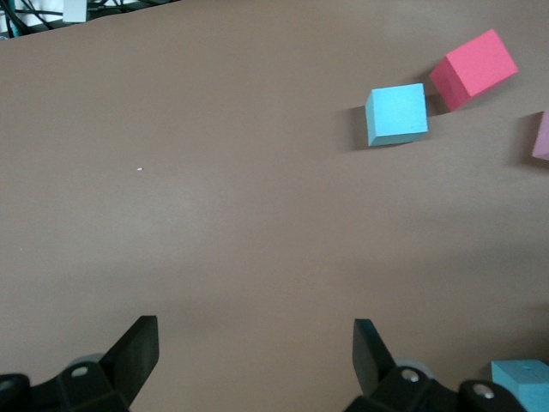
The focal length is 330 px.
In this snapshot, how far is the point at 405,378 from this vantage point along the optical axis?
0.10m

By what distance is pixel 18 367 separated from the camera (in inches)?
20.65

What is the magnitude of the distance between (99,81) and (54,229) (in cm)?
24.1

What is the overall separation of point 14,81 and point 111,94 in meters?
0.17

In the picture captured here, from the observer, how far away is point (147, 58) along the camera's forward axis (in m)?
0.50

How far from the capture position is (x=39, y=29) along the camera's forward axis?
1.771ft

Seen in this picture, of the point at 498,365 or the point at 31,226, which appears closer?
the point at 498,365

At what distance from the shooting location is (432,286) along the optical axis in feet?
1.48

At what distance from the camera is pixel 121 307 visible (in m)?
0.50

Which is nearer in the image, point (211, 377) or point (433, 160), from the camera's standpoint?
point (433, 160)

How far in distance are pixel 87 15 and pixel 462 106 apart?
1.894 feet

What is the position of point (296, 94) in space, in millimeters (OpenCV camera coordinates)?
(28, -165, 476)

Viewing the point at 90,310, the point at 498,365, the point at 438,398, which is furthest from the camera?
the point at 90,310

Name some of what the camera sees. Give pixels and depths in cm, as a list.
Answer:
- light blue block (397, 113): 40.2 cm

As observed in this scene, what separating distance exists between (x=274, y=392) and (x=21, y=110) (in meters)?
0.59

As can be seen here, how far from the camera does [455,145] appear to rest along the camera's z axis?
0.45 m

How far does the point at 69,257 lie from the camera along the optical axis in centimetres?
51.5

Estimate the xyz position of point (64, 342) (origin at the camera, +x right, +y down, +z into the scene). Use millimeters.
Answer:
(-332, 208, 515)
